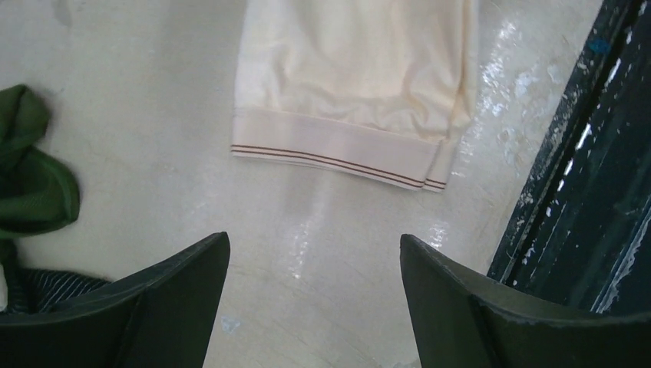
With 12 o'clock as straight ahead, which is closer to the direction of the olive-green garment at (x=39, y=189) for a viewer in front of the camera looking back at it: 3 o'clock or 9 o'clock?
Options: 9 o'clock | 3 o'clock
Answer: 3 o'clock
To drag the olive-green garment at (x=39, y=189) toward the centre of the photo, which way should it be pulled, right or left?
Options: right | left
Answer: right
